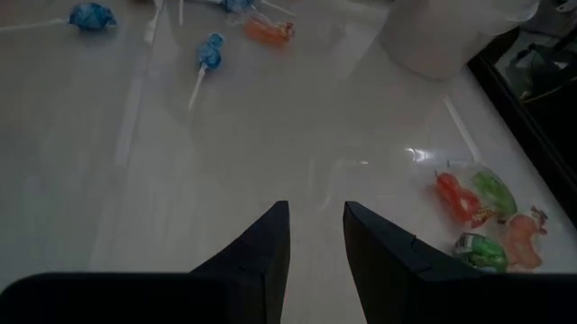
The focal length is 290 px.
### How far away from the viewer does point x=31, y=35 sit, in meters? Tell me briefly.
Maybe 0.228 metres.

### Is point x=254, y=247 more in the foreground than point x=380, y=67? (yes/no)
Yes

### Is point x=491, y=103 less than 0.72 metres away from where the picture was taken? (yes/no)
Yes

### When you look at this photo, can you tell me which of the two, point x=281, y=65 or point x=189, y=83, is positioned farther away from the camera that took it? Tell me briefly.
Point x=281, y=65 is deeper.

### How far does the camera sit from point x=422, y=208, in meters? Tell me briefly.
It's about 0.237 metres away.

